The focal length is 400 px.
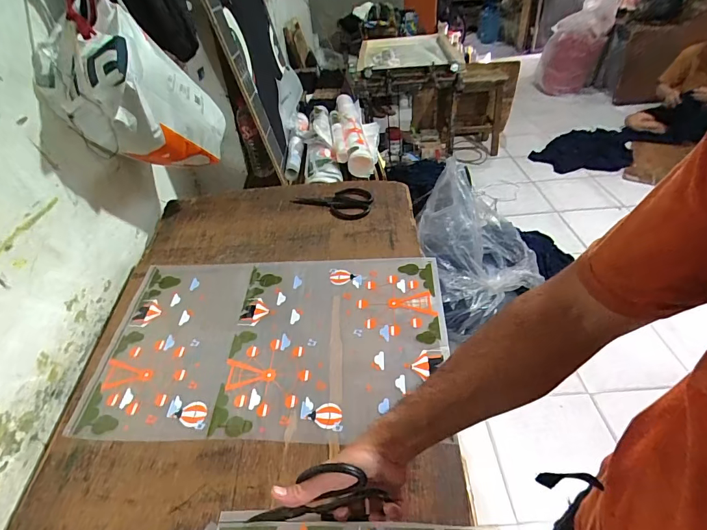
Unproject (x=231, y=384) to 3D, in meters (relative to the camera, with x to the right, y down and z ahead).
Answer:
(-0.199, 0.194, 0.642)

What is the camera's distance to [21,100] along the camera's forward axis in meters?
0.630

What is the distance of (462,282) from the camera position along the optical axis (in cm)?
156.1

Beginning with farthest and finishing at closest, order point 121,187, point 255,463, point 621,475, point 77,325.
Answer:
point 121,187, point 77,325, point 255,463, point 621,475

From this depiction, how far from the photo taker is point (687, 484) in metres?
0.266

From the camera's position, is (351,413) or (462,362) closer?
(462,362)

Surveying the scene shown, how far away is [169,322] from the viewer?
0.738m

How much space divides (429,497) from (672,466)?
0.307 meters

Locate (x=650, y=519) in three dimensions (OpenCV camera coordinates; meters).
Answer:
(0.215, 0.185, 0.287)

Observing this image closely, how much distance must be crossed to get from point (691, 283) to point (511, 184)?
258.0 cm

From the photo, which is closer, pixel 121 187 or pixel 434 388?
pixel 434 388

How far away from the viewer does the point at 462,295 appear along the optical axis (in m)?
1.551

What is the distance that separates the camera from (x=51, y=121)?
679 millimetres

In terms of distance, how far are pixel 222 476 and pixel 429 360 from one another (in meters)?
0.348

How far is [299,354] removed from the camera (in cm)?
67.5

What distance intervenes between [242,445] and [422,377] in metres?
0.287

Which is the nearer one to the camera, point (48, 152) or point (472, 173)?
point (48, 152)

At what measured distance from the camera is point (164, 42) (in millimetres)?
804

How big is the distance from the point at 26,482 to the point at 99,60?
0.649m

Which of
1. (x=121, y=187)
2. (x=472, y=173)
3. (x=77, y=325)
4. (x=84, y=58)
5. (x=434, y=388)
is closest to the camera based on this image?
(x=434, y=388)

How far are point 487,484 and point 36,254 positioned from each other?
127.0 centimetres

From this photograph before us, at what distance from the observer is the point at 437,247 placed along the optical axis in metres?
1.624

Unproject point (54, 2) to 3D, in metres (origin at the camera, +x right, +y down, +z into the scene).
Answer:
(-0.516, -0.453, 0.684)
